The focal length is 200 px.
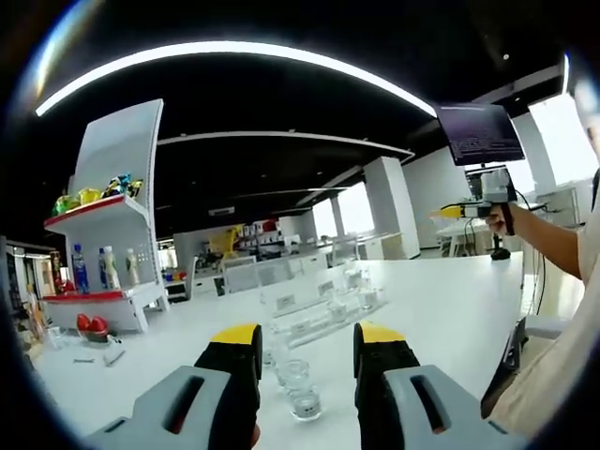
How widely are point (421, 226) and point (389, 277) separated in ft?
16.16

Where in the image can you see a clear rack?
(314, 305)

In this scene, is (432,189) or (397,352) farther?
(432,189)

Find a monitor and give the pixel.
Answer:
(480, 133)

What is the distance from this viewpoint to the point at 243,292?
1.15 meters

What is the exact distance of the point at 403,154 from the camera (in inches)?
176.88

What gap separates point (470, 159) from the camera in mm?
663

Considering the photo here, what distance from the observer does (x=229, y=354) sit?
71mm

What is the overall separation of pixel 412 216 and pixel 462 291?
4.50 metres

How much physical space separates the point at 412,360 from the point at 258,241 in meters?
5.80

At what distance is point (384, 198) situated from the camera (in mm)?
4403

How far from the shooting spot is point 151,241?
0.80 m

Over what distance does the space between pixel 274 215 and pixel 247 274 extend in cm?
502.5

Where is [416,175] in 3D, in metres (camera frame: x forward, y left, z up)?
(4.768, -3.060, 1.468)

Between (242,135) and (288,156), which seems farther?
(288,156)

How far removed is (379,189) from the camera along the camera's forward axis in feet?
14.80

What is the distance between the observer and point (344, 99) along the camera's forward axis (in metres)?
2.48

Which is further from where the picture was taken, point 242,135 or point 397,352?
point 242,135

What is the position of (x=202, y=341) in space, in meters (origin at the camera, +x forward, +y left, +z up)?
(0.458, 0.305, -0.334)

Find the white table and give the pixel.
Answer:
(450, 300)
